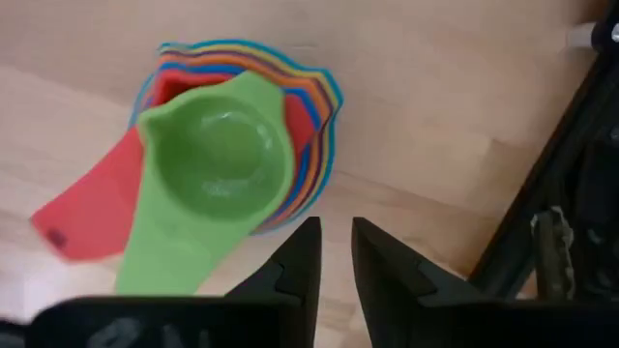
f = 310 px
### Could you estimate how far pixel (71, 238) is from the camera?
13.8 cm

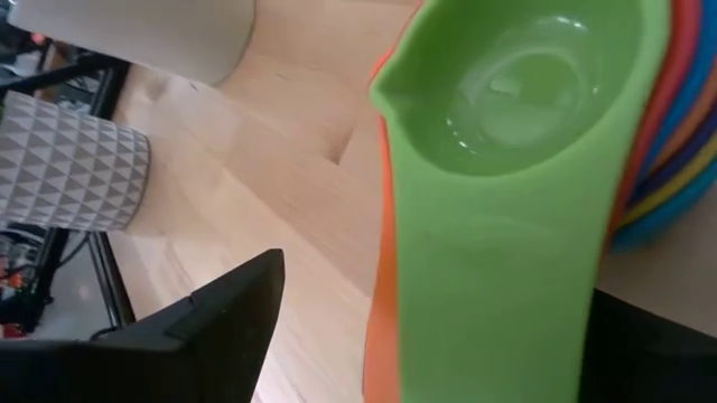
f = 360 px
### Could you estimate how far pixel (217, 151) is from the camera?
30.9 cm

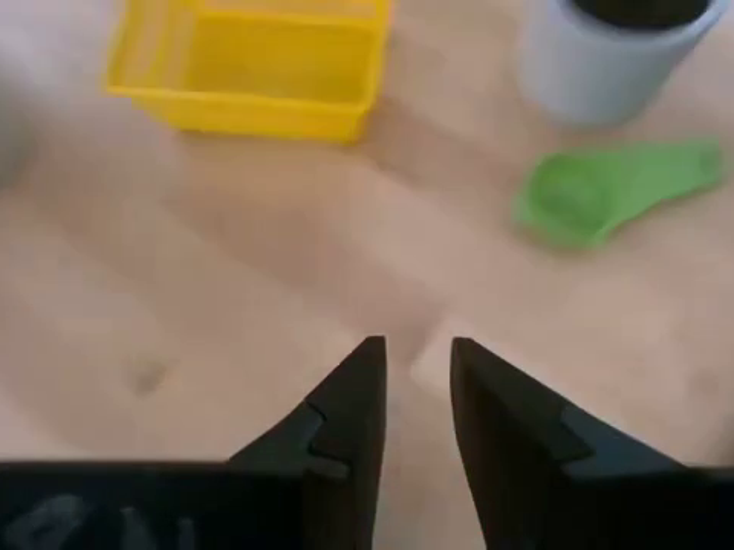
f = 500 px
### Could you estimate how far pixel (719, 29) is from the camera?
31.8 cm

